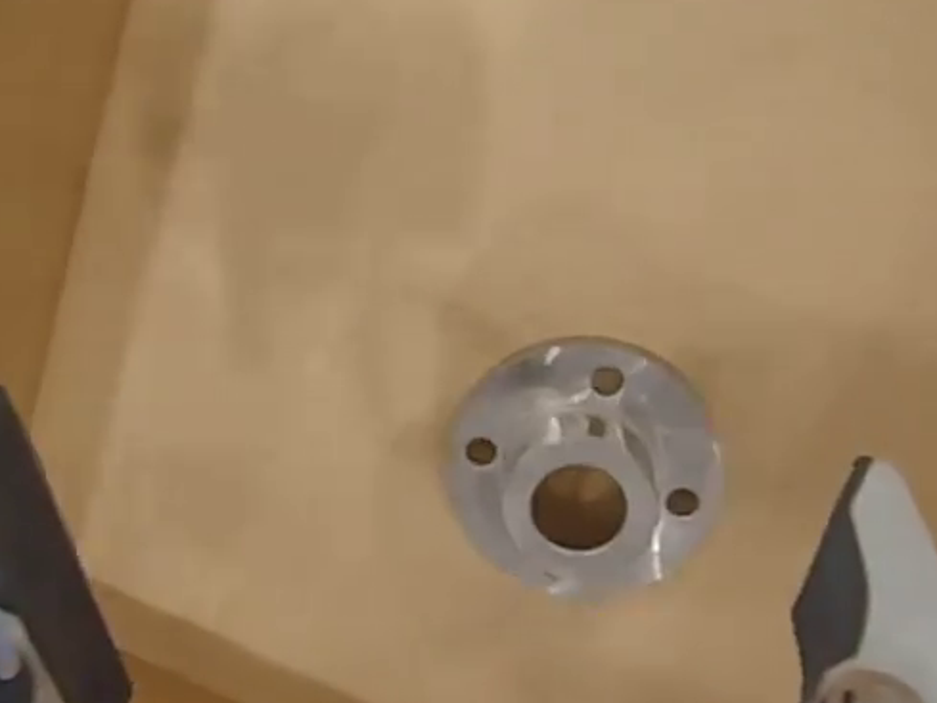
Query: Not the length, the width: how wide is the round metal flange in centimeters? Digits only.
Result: 5.5
